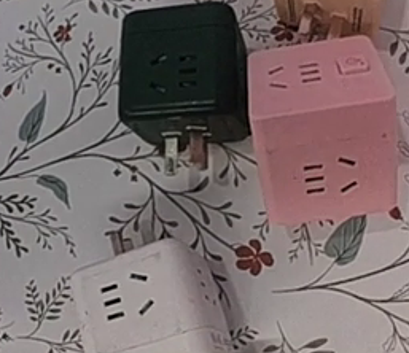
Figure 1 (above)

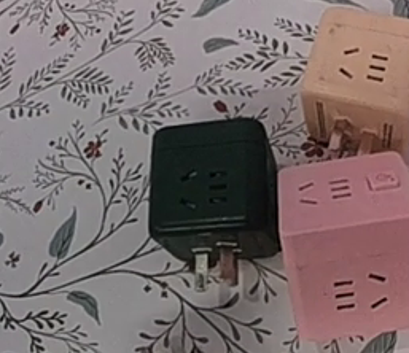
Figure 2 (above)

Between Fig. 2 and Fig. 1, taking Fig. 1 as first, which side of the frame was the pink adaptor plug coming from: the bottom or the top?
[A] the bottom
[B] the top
B
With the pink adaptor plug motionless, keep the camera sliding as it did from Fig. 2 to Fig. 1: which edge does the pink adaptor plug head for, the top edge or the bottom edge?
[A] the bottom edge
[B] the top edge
B
